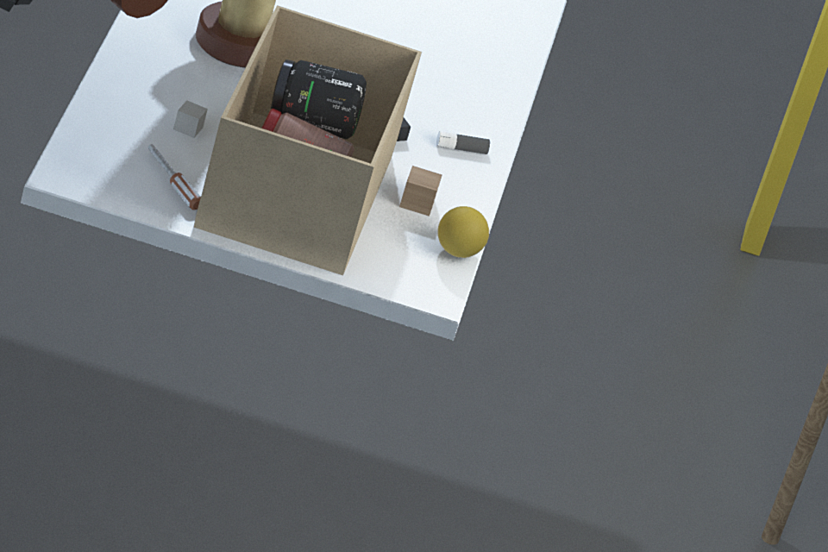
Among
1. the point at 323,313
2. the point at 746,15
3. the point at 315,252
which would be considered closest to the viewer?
the point at 315,252

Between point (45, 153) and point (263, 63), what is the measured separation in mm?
323

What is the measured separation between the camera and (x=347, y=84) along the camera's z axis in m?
4.70

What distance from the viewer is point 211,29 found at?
498.2cm

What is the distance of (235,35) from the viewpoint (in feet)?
16.35

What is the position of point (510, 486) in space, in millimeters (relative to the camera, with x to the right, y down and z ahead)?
(146, 320, 5581)

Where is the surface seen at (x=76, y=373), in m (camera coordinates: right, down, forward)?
(-0.510, 0.148, 5.549)

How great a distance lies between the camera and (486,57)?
16.941 ft

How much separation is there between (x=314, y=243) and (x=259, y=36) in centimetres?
46.7

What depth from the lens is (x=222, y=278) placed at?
19.154 ft

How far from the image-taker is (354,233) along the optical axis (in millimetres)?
4615

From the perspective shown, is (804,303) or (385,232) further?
(804,303)

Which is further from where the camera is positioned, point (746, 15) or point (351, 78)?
point (746, 15)

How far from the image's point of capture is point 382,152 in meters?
4.64

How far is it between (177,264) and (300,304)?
207 millimetres

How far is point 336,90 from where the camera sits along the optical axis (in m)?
4.70

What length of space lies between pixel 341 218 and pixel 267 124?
0.17 meters
